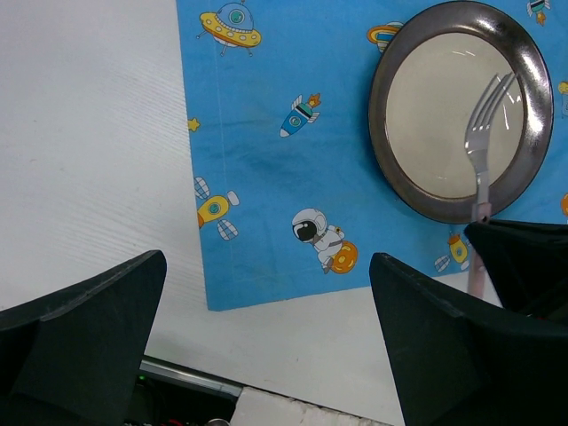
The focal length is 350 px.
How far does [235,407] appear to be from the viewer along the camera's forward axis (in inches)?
14.25

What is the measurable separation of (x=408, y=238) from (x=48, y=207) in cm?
35.6

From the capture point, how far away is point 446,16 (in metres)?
0.34

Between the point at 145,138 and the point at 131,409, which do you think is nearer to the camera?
the point at 131,409

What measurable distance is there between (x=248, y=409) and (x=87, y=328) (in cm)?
32.2

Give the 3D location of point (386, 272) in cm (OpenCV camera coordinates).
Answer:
(3.9, 2.0, 12.8)

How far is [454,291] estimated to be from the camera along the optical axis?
0.10m

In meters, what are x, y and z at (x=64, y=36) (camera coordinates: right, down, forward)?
(-0.182, -0.153, 0.289)

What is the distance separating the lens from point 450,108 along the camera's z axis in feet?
1.23

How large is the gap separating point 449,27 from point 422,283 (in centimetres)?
34.6

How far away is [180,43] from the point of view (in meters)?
0.31

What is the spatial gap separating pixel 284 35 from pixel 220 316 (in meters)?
0.28

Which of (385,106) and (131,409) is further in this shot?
(385,106)

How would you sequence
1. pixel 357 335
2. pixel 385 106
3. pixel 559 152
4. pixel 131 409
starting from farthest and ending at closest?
pixel 559 152, pixel 357 335, pixel 385 106, pixel 131 409

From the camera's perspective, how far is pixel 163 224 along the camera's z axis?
0.32m

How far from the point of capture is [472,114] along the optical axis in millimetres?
371

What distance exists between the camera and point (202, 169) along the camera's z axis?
1.067 ft

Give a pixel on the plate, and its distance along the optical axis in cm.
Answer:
(382, 106), 33.6 cm

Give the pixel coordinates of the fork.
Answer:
(486, 115)
